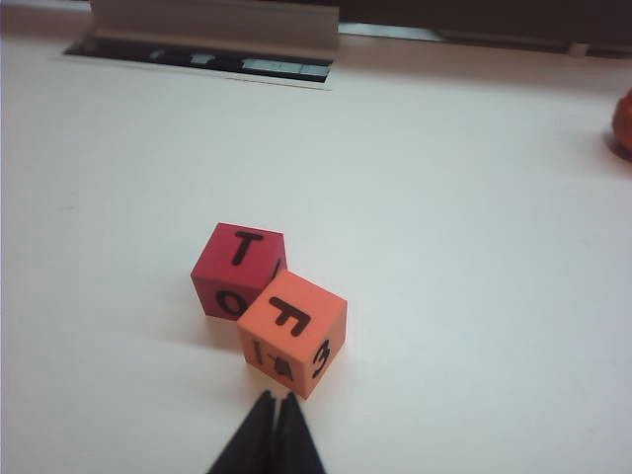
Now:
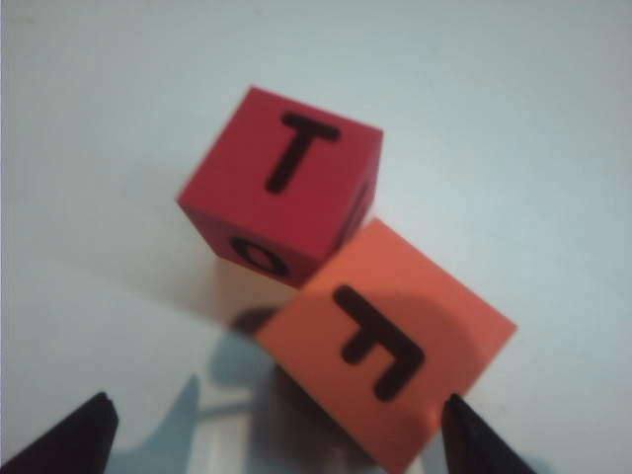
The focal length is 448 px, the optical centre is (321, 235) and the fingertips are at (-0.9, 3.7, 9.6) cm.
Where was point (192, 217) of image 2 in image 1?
[197, 285]
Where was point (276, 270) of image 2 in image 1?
[239, 306]
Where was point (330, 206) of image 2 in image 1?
[263, 267]
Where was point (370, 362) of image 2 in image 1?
[288, 323]
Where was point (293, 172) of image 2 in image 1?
[244, 255]
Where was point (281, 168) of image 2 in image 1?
[238, 254]
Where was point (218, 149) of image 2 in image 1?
[207, 250]
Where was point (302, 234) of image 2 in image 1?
[252, 279]
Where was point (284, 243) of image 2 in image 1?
[245, 284]
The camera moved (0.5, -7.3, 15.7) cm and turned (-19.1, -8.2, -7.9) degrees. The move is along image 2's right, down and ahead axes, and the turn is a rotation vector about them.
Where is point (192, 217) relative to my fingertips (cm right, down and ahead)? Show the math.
Match in image 1: (197, 285)
Lens distortion: small
Corrected for the turn = (197, 285) rotated by (19.1, 8.2, 7.9) degrees = (267, 121)
Shift in y = 121 - 217 = -96 px
Pixels from centre = 121 - 235 = -114 px
Depth = (focal length · move down - pixels from centre · move ahead) / shift = (448 · (-7.3) - (-114) · 15.7) / (-96) = (-3270.4 - (-1789.8)) / (-96) = -1480.6 / (-96) = 15.4 cm
Right of the camera = (x - centre x) · depth / focal length = (192 - 321) · 15.4 / 448 = -4.4 cm
Down from the camera = (y - centre y) · depth / focal length = (217 - 235) · 15.4 / 448 = -0.6 cm
Offset = (right, down, depth) - fingertips = (-4.4, -0.6, 15.4) - (-0.9, 3.7, 9.6) = (-3.5, -4.3, 5.8) cm
Between the fingers? no
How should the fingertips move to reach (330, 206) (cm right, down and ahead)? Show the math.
Match in image 1: (263, 267)
Lens distortion: small
Corrected for the turn = (263, 267) rotated by (19.1, 8.2, 7.9) degrees = (334, 111)
Shift in y = 111 - 206 = -95 px
Pixels from centre = 111 - 235 = -124 px
Depth = (focal length · move down - pixels from centre · move ahead) / shift = (448 · (-7.3) - (-124) · 15.7) / (-95) = (-3270.4 - (-1946.8)) / (-95) = -1323.6 / (-95) = 13.9 cm
Right of the camera = (x - centre x) · depth / focal length = (330 - 321) · 13.9 / 448 = 0.3 cm
Down from the camera = (y - centre y) · depth / focal length = (206 - 235) · 13.9 / 448 = -0.9 cm
Offset = (right, down, depth) - fingertips = (0.3, -0.9, 13.9) - (-0.9, 3.7, 9.6) = (1.2, -4.6, 4.3) cm
Between the fingers? no
